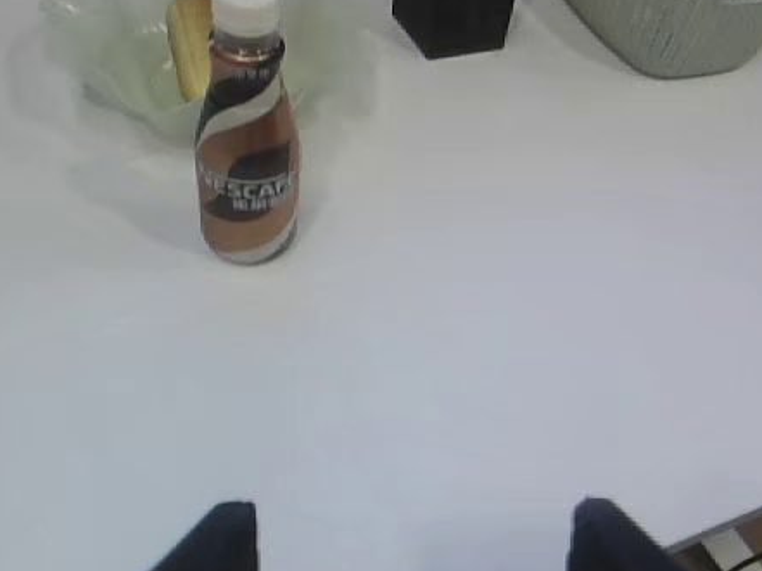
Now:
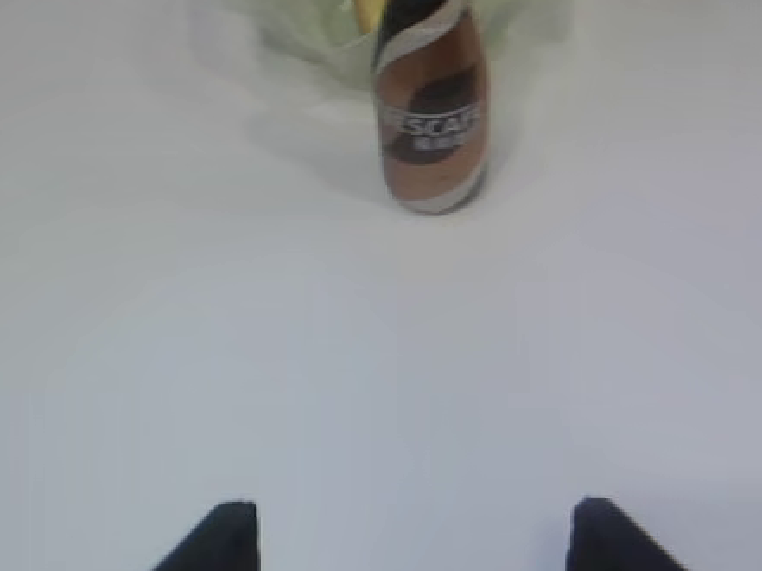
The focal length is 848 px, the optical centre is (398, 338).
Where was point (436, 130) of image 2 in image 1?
[252, 194]
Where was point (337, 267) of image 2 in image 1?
[158, 312]
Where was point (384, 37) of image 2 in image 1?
[207, 113]
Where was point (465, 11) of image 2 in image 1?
[282, 97]
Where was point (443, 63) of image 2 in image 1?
[260, 138]
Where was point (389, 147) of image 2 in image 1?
[209, 205]
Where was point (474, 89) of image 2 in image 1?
[287, 161]
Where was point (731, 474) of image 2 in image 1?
[495, 493]
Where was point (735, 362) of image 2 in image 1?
[500, 400]
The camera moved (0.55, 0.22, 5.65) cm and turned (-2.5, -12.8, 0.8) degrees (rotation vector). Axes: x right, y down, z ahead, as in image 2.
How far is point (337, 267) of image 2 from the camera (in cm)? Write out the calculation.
Match in image 1: (158, 312)
Lens distortion: small
Without the rotation = (158, 312) rotated by (2.5, 12.8, -0.8) degrees = (353, 278)
Disparity in x = 353 - 337 = 16 px
Pixels from centre = 353 - 398 = -45 px
Depth = (focal length · move right - pixels from centre · move ahead) / disparity = (848 · 0.55 - (-45) · 5.65) / 16 = (466.4 - (-254.25)) / 16 = 720.65 / 16 = 45.0 cm
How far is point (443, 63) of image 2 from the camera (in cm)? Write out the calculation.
Match in image 1: (260, 138)
Lens distortion: small
Without the rotation = (260, 138) rotated by (2.5, 12.8, -0.8) degrees = (447, 102)
Disparity in y = 102 - 63 = 39 px
Pixels from centre = 102 - 338 = -236 px
Depth = (focal length · move down - pixels from centre · move ahead) / disparity = (848 · 0.22 - (-236) · 5.65) / 39 = (186.56 - (-1333.4)) / 39 = 1519.96 / 39 = 39.0 cm
